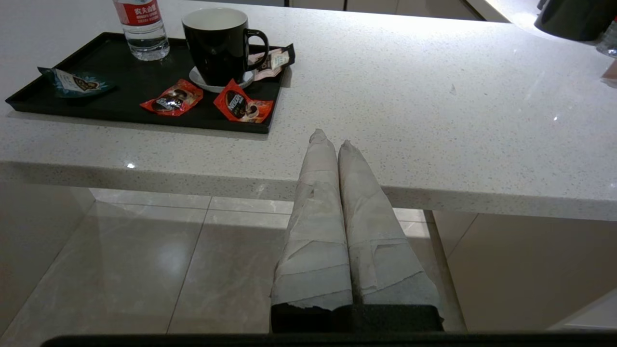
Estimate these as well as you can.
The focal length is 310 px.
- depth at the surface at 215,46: 15.7 inches
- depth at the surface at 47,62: 17.7 inches
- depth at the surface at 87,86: 16.3 inches
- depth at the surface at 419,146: 15.6 inches
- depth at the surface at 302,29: 23.3 inches
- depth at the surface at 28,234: 40.8 inches
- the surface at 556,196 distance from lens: 14.0 inches
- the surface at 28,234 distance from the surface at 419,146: 50.5 inches
